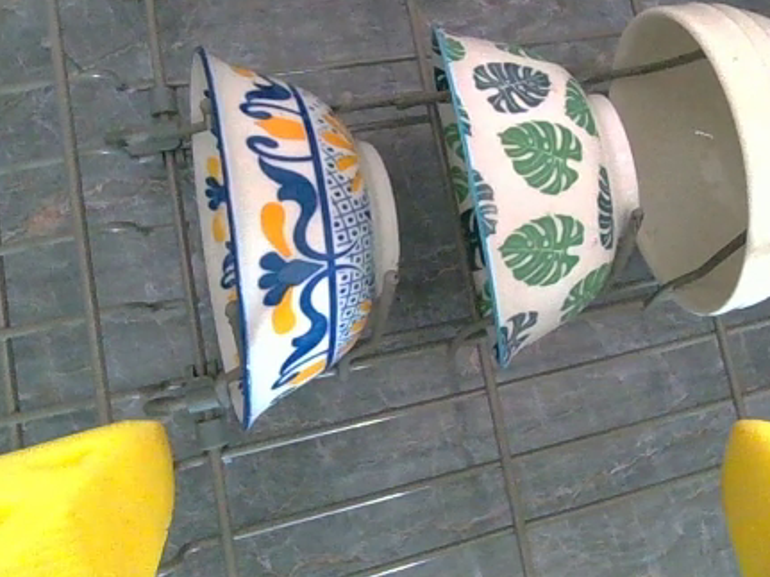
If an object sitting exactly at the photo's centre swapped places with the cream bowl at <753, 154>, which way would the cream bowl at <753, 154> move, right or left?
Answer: Left.
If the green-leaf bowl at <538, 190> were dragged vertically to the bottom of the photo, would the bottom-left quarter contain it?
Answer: No.
